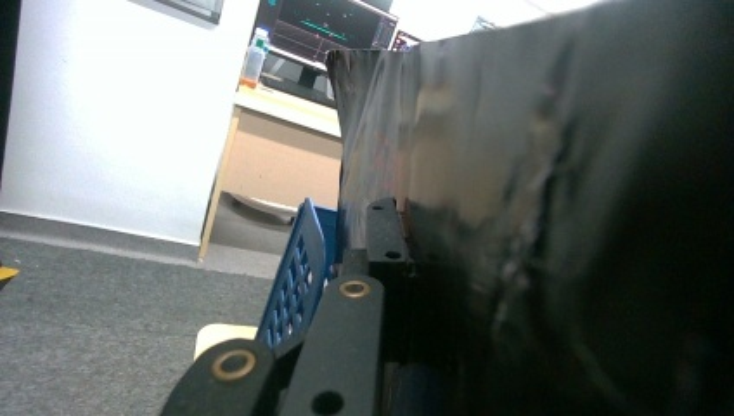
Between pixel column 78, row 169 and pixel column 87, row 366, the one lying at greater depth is pixel column 78, row 169.
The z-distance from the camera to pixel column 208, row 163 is 1.42 meters.
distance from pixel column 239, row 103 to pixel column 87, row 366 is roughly 0.92 meters
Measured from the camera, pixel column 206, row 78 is 1.29 meters away.
